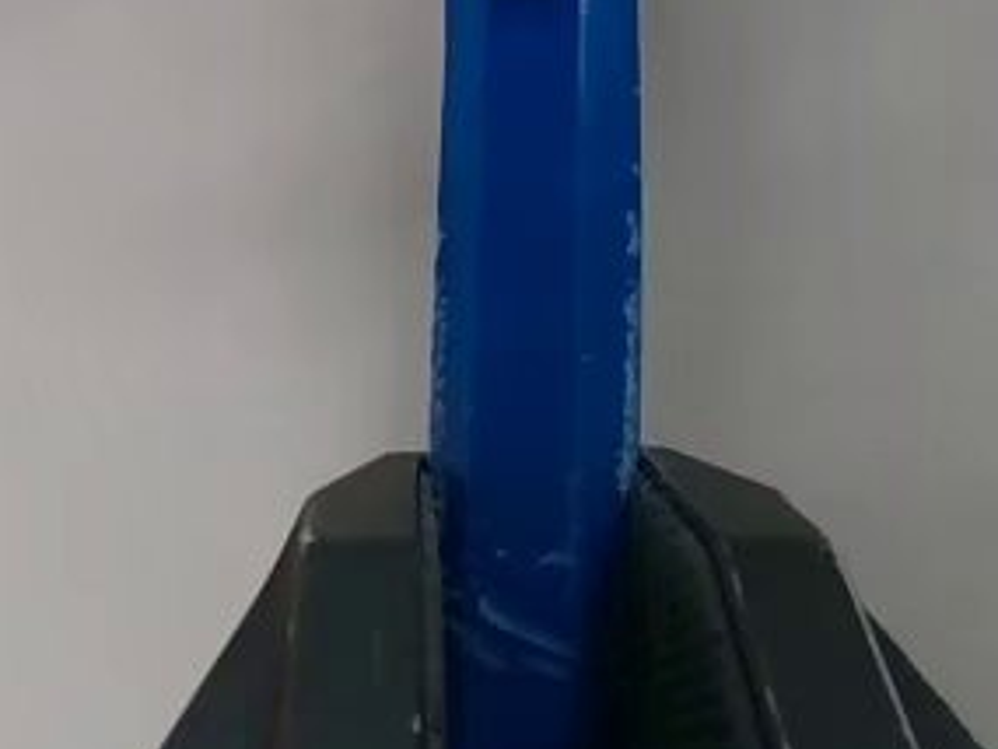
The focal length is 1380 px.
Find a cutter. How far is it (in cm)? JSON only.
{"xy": [537, 369], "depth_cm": 9.3}
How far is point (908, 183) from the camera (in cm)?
9.1
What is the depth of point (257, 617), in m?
0.07
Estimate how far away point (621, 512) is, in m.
0.09
